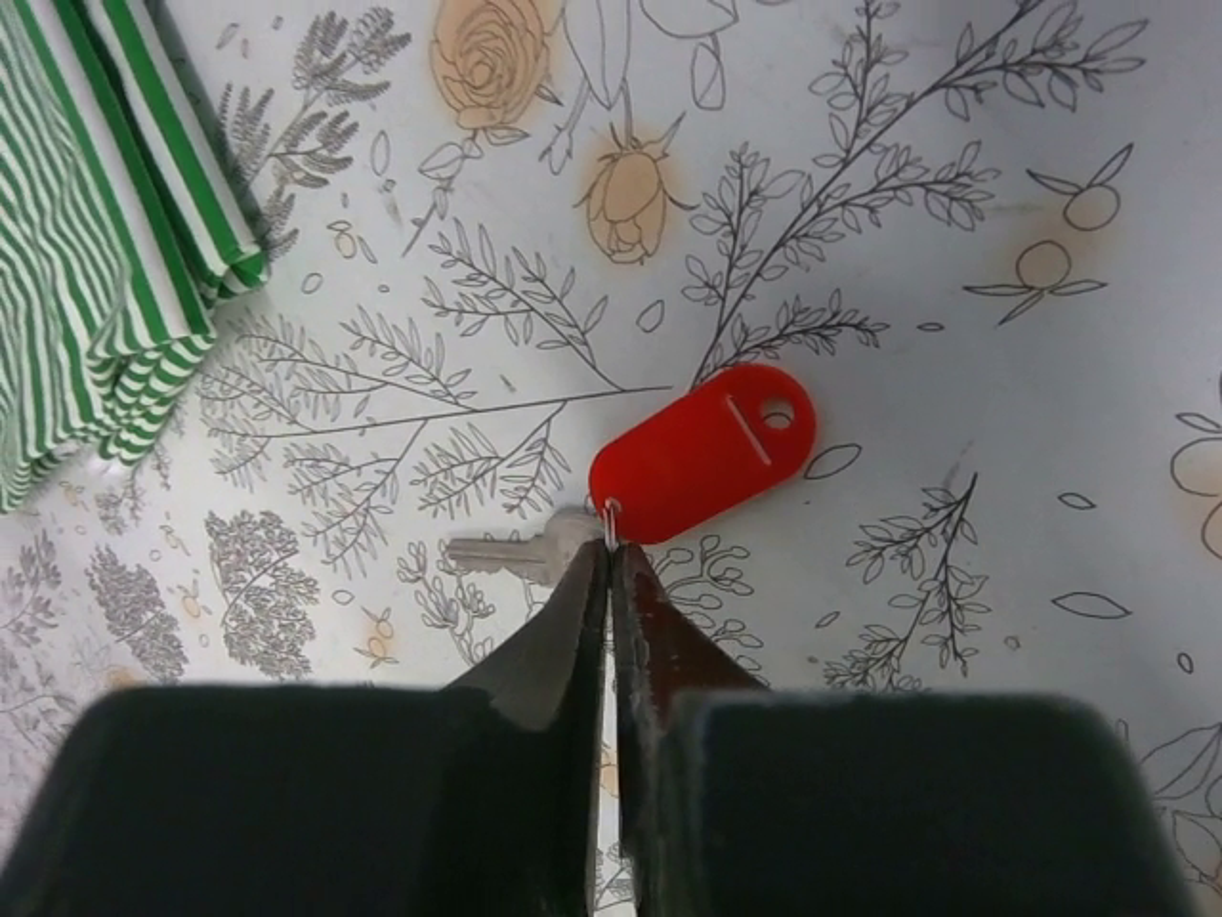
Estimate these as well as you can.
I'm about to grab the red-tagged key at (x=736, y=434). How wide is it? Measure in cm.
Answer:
2.1 centimeters.
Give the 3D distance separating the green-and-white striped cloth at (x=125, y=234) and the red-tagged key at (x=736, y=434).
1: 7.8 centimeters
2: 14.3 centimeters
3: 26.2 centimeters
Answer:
2
